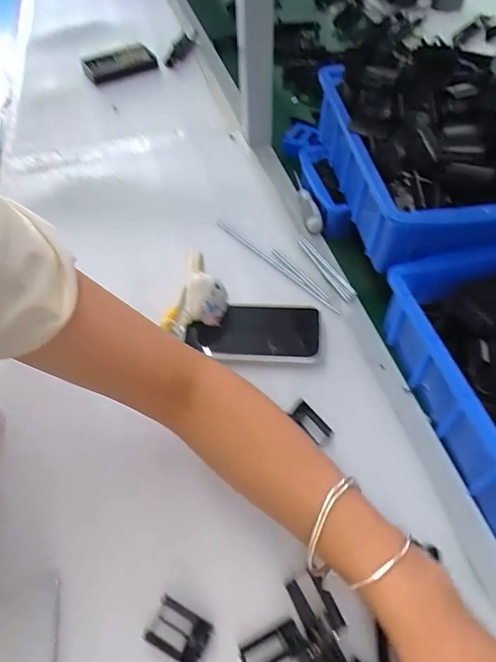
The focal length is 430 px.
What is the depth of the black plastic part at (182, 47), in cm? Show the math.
Opposite edges: (195, 31), (166, 67)
Real size across the line of sight ≈ 9.3 cm
Size in pixels = √((195 − 166)² + (67 − 31)²) = 46 px
Depth = focal length × real size ÷ size in pixels = 430 × 9.3 ÷ 46 = 86.9 cm
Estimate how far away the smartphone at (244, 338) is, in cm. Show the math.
Opposite edges: (185, 331), (321, 336)
Real size across the line of sight ≈ 14.6 cm
Size in pixels = √((321 − 185)² + (336 − 331)²) = 136 px
Depth = focal length × real size ÷ size in pixels = 430 × 14.6 ÷ 136 = 46.2 cm
